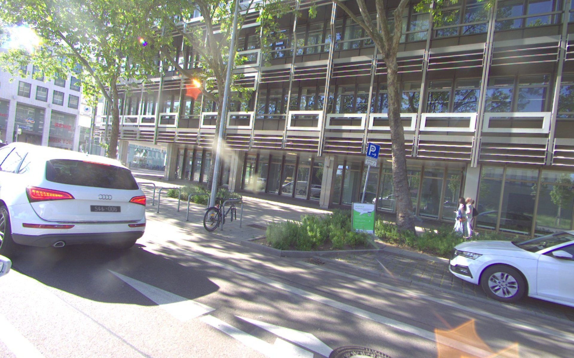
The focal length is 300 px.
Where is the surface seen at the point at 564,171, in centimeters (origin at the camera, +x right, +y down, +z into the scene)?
(1183, -63, 1263)

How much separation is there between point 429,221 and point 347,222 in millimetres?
8983

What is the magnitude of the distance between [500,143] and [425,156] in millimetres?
2945

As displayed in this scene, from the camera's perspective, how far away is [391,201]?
1917 centimetres

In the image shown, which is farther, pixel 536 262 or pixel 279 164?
pixel 279 164

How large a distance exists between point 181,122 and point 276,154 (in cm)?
874

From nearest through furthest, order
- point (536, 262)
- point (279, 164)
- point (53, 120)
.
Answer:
1. point (536, 262)
2. point (279, 164)
3. point (53, 120)

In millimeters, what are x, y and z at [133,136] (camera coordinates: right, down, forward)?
(-13639, -4315, 25966)

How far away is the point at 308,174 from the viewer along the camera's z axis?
24.1m

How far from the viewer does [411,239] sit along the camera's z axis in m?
9.05

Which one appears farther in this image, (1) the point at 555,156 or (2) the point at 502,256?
(1) the point at 555,156

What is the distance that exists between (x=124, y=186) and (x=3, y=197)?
1.46 metres

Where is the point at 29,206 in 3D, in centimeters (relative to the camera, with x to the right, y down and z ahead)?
(-340, 25, 387)

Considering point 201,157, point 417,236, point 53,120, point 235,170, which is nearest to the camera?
point 417,236

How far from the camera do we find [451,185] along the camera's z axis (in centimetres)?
2148

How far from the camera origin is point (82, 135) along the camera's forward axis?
64598 millimetres

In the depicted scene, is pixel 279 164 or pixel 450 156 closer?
pixel 450 156

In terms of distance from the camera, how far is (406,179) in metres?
10.2

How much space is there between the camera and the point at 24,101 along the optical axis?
176ft

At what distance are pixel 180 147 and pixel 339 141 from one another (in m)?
17.0

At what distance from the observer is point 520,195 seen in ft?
76.6

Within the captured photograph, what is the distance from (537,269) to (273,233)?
5280 millimetres

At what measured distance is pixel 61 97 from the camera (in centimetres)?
5813
